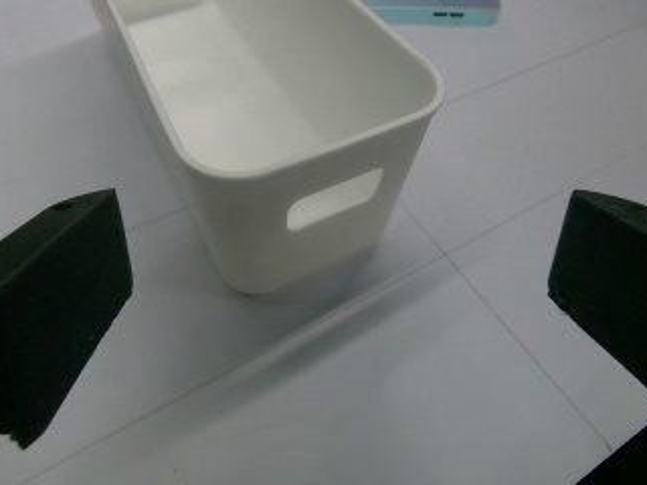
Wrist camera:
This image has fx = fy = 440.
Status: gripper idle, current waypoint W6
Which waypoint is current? Waypoint W6
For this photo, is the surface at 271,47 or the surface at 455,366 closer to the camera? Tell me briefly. Should be the surface at 455,366.
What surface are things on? A white surface with thin lines
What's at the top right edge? It's part of a flat light-blue object with small dark slots on its side.
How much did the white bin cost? I can't tell its price from the photo.
